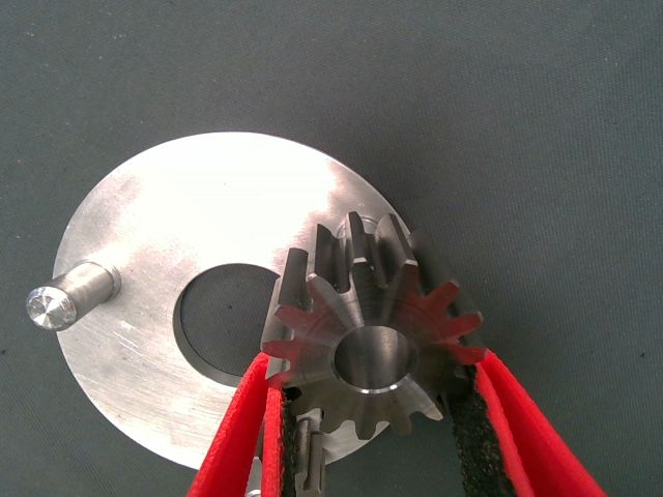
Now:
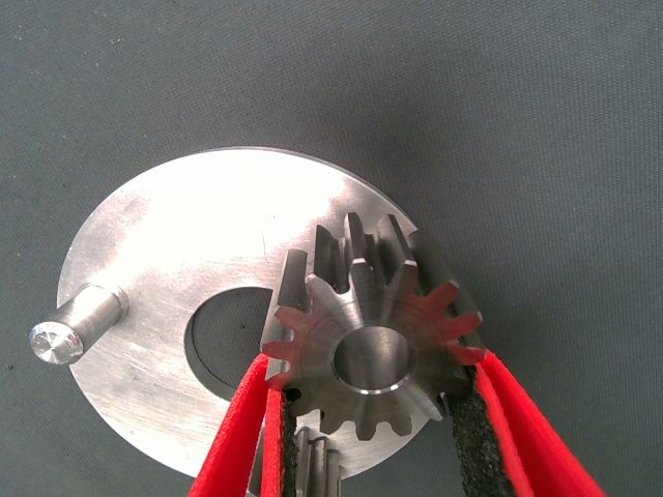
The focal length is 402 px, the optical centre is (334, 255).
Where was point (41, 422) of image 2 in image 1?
[30, 410]
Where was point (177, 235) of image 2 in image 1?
[169, 213]
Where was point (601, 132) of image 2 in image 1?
[554, 117]
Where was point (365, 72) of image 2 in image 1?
[340, 64]
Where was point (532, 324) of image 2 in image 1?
[504, 301]
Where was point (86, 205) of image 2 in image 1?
[84, 187]
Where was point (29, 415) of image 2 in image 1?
[18, 402]
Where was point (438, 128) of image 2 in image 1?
[408, 114]
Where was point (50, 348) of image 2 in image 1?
[45, 312]
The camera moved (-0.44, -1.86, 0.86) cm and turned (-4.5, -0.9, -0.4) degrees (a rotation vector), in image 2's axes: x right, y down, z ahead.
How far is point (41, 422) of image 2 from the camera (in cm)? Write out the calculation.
Same point in image 1: (30, 410)
Lens distortion: small
Corrected for the turn = (30, 410) rotated by (4.5, 0.9, 0.4) degrees = (47, 371)
Shift in y = 371 - 422 = -51 px
Pixels from centre = 371 - 255 = 116 px
Depth = (focal length · move down - pixels from centre · move ahead) / shift = (402 · (-1.86) - 116 · 0.86) / (-51) = (-747.72 - 99.76) / (-51) = -847.48 / (-51) = 16.6 cm
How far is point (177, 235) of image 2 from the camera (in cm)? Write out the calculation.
Same point in image 1: (169, 213)
Lens distortion: small
Corrected for the turn = (169, 213) rotated by (4.5, 0.9, 0.4) degrees = (175, 180)
Shift in y = 180 - 235 = -55 px
Pixels from centre = 180 - 255 = -75 px
Depth = (focal length · move down - pixels from centre · move ahead) / shift = (402 · (-1.86) - (-75) · 0.86) / (-55) = (-747.72 - (-64.5)) / (-55) = -683.22 / (-55) = 12.4 cm
